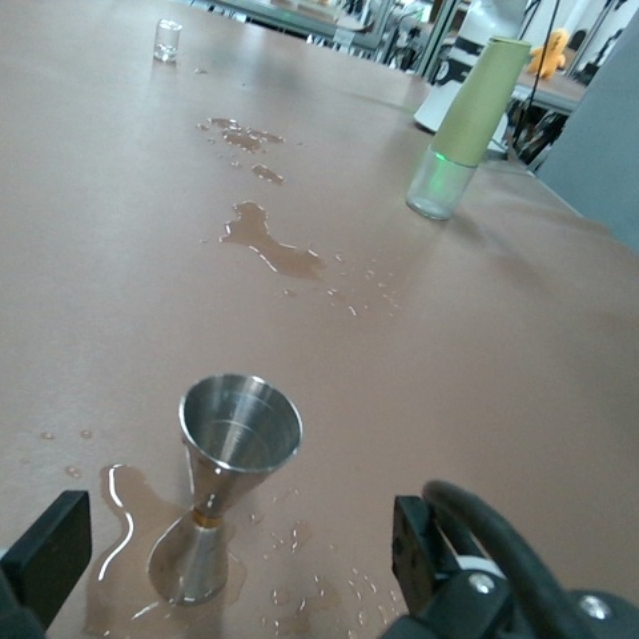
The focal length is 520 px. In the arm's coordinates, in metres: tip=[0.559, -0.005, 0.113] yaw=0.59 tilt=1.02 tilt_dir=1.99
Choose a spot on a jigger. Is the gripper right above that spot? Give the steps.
Jigger: at (241, 429)
Where the gripper would land: below the picture
Gap right in the picture: about 0.002 m
Gap up in the picture: about 0.055 m
Picture right, in the arm's axes = (cos(yaw), sin(yaw)) = (cos(0.59), sin(0.59)) = (0.831, 0.556)
Picture up, in the arm's axes = (-sin(yaw), cos(yaw)) = (-0.556, 0.831)
Move = gap right * picture right + gap up * picture up = 0.002 * (0.831, 0.556) + 0.055 * (-0.556, 0.831) = (-0.029, 0.047) m
Target = tip + move = (0.559, -0.005) + (-0.029, 0.047) = (0.530, 0.042) m
Distance to move = sqrt((-0.029)^2 + 0.047^2) = 0.055 m
Lined up (within 0.02 m)? 0.055 >= 0.02, so no
